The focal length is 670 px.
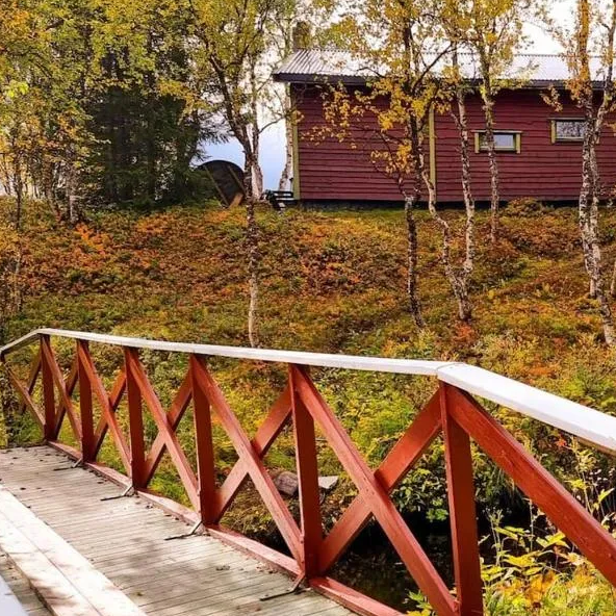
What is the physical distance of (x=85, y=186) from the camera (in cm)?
2020

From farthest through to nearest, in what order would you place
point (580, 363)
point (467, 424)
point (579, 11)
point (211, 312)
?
point (211, 312), point (579, 11), point (580, 363), point (467, 424)

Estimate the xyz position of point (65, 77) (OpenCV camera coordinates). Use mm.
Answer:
(-5346, -5071, 14766)

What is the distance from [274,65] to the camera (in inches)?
1069

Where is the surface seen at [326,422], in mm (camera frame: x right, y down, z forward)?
(87, 551, 3215)

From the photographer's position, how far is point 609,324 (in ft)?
38.0

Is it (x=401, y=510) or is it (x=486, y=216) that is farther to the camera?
(x=486, y=216)

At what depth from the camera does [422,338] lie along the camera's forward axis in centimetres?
1150

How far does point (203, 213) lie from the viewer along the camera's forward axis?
20.7 meters

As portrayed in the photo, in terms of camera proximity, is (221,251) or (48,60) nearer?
(48,60)

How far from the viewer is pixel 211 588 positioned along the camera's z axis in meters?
3.61

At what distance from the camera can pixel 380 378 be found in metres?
9.90

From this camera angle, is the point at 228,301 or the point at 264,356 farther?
the point at 228,301

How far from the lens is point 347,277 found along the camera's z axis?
16.7 metres

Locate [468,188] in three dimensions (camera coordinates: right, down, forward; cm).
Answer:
(361, -267, 1505)

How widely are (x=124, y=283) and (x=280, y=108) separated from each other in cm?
1129

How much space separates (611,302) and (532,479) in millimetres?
12829

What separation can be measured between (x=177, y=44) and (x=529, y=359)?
43.9 ft

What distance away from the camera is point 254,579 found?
3.69 metres

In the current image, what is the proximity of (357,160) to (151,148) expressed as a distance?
21.1 feet

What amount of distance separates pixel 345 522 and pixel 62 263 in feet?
49.9

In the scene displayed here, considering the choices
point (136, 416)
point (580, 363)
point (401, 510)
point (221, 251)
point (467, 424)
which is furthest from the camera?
point (221, 251)

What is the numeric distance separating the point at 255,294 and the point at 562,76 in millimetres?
14692
